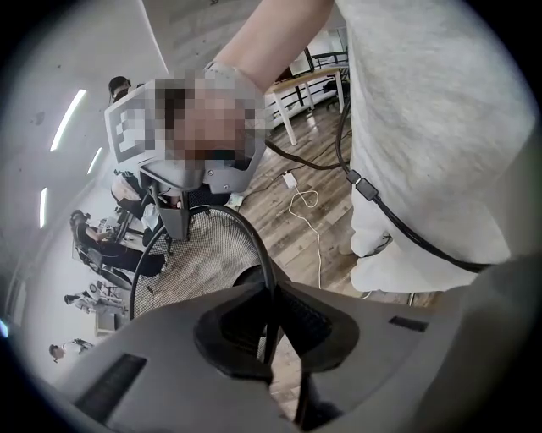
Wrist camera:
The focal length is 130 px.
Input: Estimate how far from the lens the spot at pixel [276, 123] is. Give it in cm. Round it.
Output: It's 205 cm away.
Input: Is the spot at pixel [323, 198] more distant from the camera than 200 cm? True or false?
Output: false
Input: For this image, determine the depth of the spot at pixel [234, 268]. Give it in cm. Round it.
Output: 109 cm or so.
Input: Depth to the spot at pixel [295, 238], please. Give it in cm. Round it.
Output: That's 100 cm.
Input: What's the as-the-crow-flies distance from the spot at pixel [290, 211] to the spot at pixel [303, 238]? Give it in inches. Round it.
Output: I'd say 11 in.
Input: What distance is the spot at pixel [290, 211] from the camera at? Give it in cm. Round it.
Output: 114 cm.
